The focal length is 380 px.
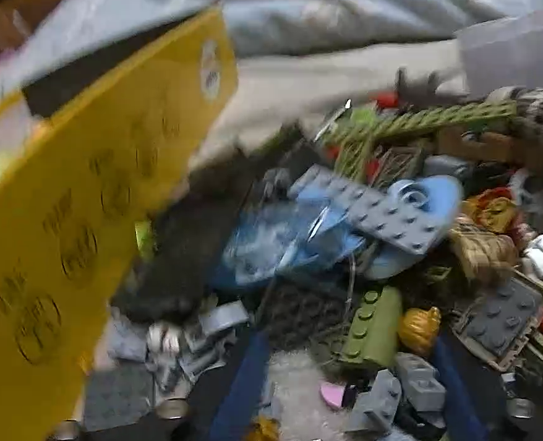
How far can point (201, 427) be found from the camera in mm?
74

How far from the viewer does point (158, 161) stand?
222 mm

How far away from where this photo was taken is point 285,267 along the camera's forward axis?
5.18 inches

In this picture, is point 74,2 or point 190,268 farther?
point 74,2

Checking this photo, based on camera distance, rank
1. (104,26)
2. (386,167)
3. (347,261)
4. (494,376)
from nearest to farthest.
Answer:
(494,376)
(347,261)
(386,167)
(104,26)

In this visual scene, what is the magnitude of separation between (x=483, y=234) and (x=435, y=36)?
364 millimetres

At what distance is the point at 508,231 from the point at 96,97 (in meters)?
0.183

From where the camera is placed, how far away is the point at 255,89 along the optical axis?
1.185 feet

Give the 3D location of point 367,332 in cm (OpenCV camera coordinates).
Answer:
(2.8, 3.4, 11.0)

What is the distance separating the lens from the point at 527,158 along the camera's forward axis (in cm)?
14.2

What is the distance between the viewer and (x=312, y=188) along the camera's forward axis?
150 mm

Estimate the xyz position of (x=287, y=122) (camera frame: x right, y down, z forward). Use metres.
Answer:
(0.010, -0.075, 0.284)

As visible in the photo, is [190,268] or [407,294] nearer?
[407,294]

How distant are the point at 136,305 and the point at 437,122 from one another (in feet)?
0.489

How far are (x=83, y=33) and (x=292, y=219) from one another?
688 mm

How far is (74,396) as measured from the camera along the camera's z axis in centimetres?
13.2

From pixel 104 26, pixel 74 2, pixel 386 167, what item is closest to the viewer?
pixel 386 167

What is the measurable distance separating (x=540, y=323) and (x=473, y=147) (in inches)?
3.32

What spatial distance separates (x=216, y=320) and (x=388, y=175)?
88 millimetres

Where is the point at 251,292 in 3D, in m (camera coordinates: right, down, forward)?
(-0.008, 0.026, 0.137)

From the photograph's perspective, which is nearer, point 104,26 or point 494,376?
point 494,376

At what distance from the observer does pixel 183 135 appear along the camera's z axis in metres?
0.258

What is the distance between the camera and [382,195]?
0.452 ft
